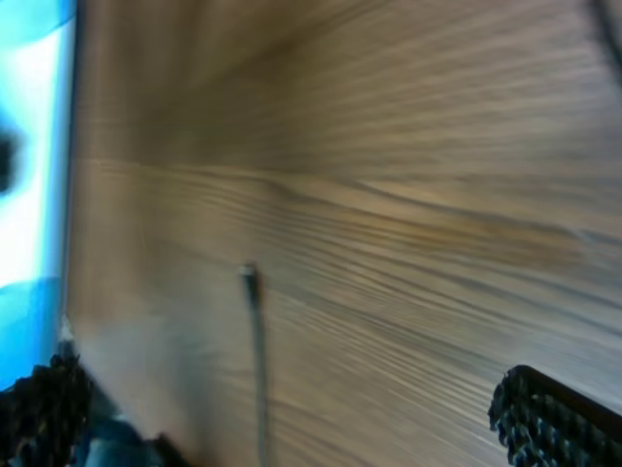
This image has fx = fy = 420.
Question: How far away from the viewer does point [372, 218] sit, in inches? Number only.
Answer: 8.4

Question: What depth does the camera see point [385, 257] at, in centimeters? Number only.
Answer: 21.3

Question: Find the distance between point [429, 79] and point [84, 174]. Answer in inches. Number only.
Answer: 19.2

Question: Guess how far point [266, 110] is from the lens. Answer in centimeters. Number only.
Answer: 25.0

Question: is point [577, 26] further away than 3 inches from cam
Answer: Yes

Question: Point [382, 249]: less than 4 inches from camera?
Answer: No

